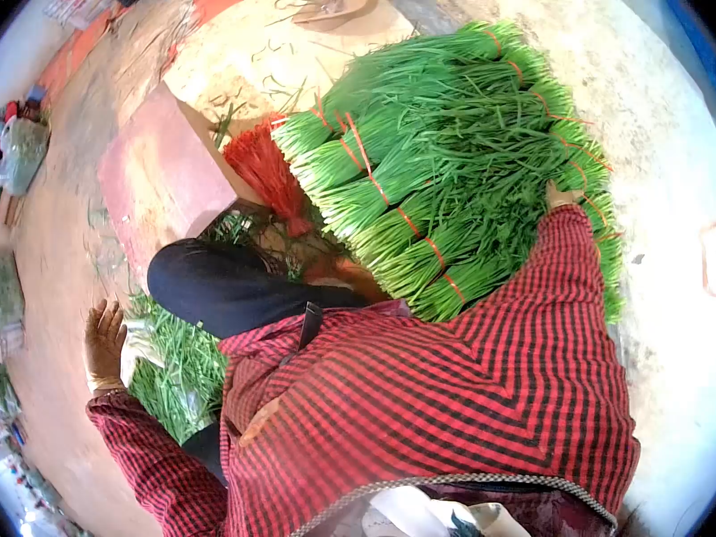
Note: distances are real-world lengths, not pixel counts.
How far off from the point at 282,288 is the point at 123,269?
0.91 metres

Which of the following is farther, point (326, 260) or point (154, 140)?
point (326, 260)

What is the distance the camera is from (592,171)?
17.17 inches

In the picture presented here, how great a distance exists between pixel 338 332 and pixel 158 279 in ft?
0.93

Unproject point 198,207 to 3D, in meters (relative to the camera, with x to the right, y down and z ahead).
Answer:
(-0.317, -0.122, 0.471)

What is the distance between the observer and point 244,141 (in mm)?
676

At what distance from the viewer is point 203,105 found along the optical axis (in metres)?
0.76

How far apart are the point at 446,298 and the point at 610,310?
570 millimetres

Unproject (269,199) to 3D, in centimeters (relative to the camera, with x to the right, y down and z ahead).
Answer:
(-24.4, -19.2, 71.4)

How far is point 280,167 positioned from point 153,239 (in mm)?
394

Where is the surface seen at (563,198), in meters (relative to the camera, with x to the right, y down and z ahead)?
(0.435, -0.150, 0.449)

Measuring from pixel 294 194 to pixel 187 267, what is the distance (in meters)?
0.44

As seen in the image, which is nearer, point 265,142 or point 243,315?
point 243,315

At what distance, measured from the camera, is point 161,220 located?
1.569 ft

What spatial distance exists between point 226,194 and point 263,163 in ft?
0.91

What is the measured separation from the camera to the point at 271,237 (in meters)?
0.78

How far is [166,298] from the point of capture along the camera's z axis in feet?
1.12

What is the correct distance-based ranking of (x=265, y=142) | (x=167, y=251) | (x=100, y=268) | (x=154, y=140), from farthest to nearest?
(x=100, y=268), (x=265, y=142), (x=154, y=140), (x=167, y=251)

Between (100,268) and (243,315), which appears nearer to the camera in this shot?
(243,315)

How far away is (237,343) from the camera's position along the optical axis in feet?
1.24

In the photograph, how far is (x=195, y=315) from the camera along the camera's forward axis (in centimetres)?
35.8

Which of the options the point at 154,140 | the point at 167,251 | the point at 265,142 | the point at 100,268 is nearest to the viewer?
the point at 167,251

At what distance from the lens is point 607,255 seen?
0.52m
